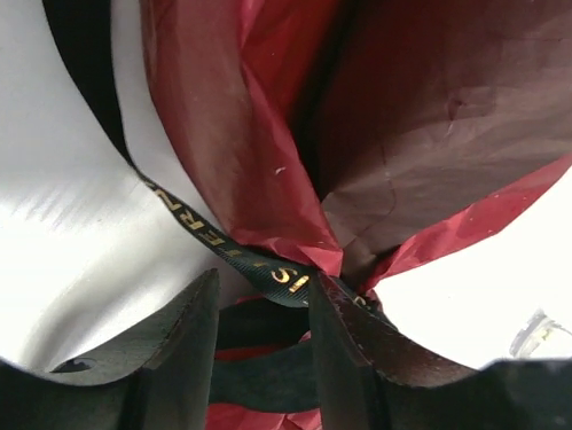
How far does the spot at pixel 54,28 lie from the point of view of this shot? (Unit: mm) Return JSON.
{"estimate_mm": 128}
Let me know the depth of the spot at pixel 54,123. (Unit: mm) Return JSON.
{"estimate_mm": 141}
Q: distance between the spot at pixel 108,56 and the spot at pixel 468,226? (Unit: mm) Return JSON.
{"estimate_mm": 143}
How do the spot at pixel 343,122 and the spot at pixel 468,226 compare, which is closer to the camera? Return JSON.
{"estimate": "spot at pixel 343,122"}
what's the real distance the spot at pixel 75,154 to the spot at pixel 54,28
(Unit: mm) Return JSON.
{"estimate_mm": 40}
